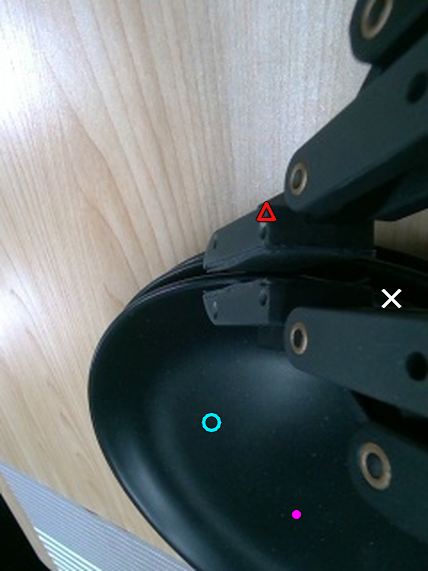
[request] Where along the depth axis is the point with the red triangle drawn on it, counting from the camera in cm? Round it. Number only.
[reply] 8
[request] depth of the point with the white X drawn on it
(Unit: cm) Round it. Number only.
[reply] 8
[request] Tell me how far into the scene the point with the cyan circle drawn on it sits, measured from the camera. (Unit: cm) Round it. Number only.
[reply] 19
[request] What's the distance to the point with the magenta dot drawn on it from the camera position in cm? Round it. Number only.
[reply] 19
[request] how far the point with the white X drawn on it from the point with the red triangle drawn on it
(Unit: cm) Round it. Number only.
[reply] 3
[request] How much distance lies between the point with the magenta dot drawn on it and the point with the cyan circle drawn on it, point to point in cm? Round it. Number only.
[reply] 7
